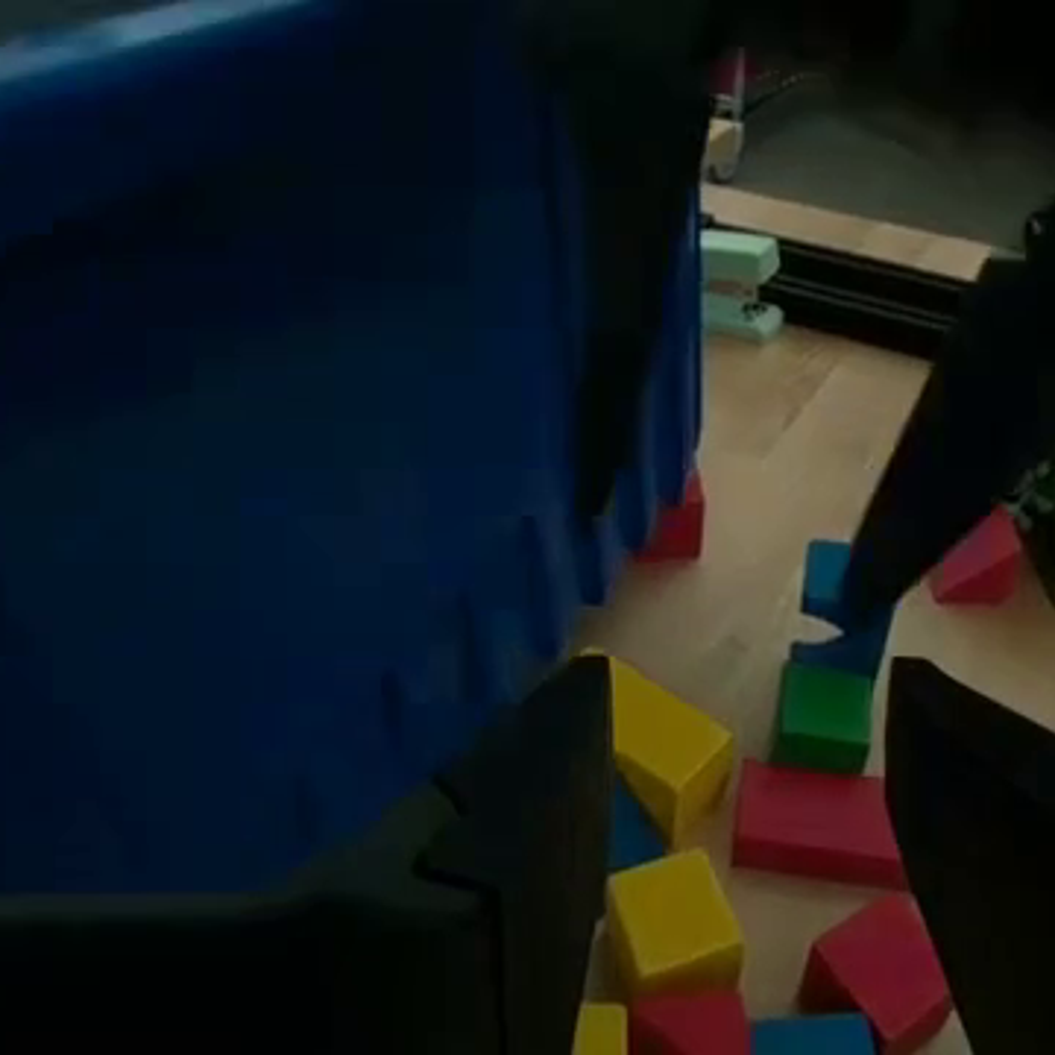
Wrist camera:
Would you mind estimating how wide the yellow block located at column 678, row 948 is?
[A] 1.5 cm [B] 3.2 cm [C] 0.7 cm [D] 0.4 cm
[B] 3.2 cm
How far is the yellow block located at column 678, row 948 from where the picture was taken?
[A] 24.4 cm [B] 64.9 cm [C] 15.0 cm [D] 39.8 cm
[A] 24.4 cm
